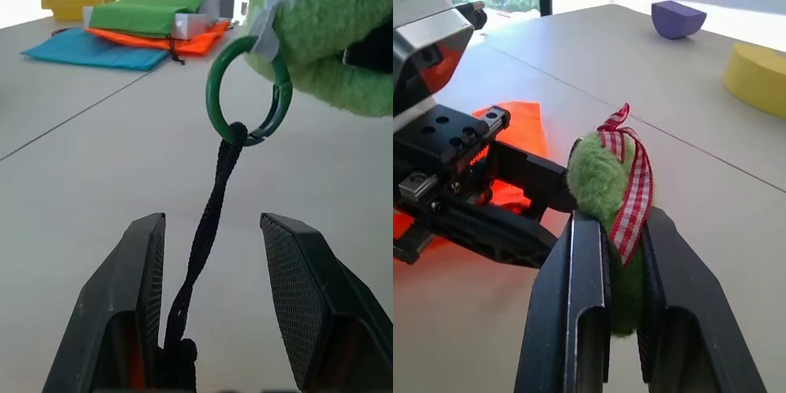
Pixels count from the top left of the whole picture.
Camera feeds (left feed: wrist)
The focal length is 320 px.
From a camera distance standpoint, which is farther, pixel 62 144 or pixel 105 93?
pixel 105 93

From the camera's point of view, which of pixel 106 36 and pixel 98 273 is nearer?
pixel 98 273

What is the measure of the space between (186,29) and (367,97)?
1.414ft

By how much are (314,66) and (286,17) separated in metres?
0.029

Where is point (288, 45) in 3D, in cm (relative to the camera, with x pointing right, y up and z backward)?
(2.6, 4.2, -9.1)

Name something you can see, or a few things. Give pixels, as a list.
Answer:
- dark cord (210, 214)
- green ring (249, 93)

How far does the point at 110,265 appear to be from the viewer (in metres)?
0.071

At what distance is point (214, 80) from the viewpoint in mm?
90

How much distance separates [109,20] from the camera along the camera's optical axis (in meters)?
0.505

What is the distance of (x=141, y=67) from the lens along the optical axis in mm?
416

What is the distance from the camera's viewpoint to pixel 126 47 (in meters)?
0.481

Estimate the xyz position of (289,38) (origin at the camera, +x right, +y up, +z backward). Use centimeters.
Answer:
(2.5, 4.4, -8.9)

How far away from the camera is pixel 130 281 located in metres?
0.065

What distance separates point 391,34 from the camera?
107mm

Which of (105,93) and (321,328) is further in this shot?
(105,93)

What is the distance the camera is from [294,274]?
76mm

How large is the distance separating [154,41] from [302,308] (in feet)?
1.609

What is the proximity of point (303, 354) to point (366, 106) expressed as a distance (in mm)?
92
